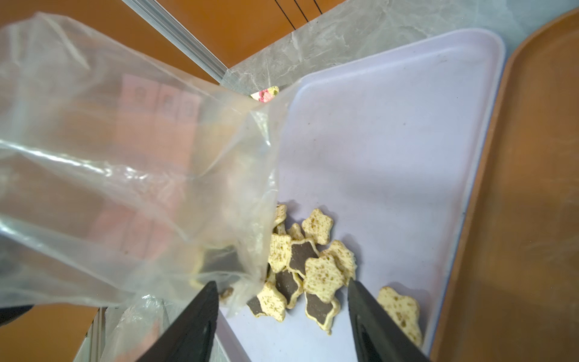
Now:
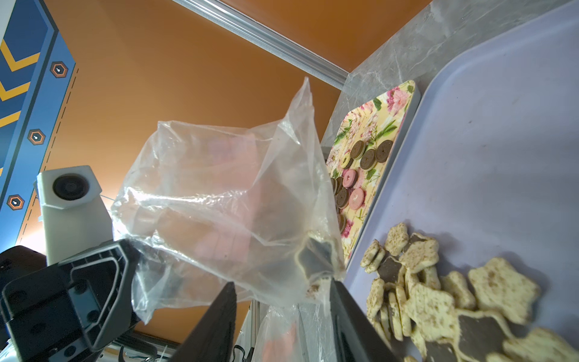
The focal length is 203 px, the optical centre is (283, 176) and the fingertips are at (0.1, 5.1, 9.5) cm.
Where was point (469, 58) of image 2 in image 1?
[311, 80]
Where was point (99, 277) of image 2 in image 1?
out of view
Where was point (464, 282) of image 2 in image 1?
[299, 228]
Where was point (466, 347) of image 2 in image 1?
[293, 263]
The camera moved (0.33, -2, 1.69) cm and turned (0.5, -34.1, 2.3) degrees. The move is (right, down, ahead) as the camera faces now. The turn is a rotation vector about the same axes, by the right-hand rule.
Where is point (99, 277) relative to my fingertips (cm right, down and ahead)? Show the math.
In image 1: out of view, so can't triangulate
Depth ≈ 15.1 cm
Right of the camera ≈ -13.7 cm
Down from the camera ≈ 7.0 cm
Offset = (right, down, depth) - fingertips = (-13.7, 7.0, 15.1) - (0.1, 5.1, 9.5) = (-13.8, 1.9, 5.6) cm
Between the fingers? no
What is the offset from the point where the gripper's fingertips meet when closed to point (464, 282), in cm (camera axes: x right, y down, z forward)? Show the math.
In image 1: (299, 228)
Lens distortion: small
With the camera's turn undone = (299, 228) rotated by (-0.5, 34.1, -2.3) degrees = (448, 241)
Disparity in y = 241 - 282 = -41 px
Pixels from centre = 241 - 176 = 65 px
Depth = (focal length · move down - pixels from centre · move ahead) / disparity = (203 · (-2) - 65 · 1.69) / (-41) = (-406 - 109.85) / (-41) = -515.85 / (-41) = 12.6 cm
Right of the camera ≈ 11.3 cm
Down from the camera ≈ 6.2 cm
Offset = (right, down, depth) - fingertips = (11.3, 6.2, 12.6) - (0.1, 5.1, 9.5) = (11.2, 1.1, 3.1) cm
Between the fingers? no
